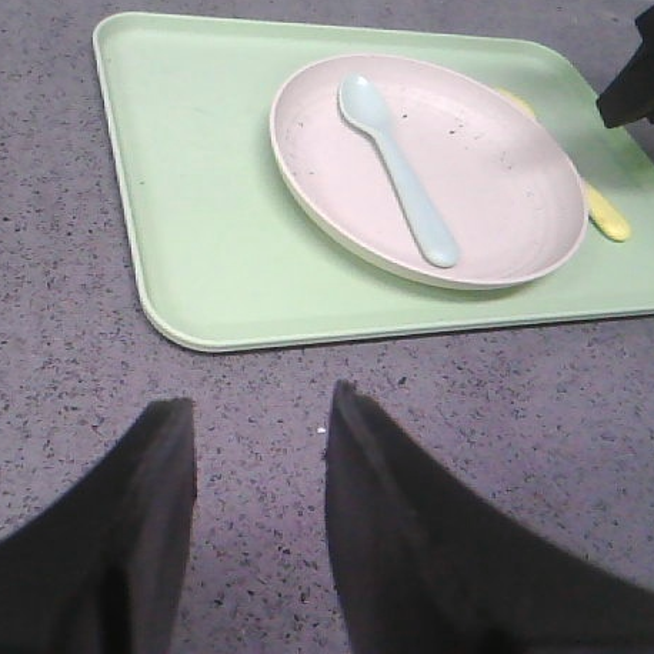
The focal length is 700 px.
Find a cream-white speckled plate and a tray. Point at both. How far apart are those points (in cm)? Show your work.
Cream-white speckled plate: at (427, 169), depth ≈ 45.0 cm
Tray: at (204, 183), depth ≈ 40.1 cm
Offset across the image ≈ 14.0 cm
Depth offset = 45.0 - 40.1 = 4.9 cm
Total distance = sqrt(offset across the image^2 + depth offset^2) = sqrt(14.0^2 + 4.9^2) = 14.8 cm
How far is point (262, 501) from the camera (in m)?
0.292
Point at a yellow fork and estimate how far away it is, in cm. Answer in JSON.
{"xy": [606, 219], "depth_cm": 45.6}
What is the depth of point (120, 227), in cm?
36.7
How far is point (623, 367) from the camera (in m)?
0.388
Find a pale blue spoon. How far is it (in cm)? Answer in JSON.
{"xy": [399, 169], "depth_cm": 43.0}
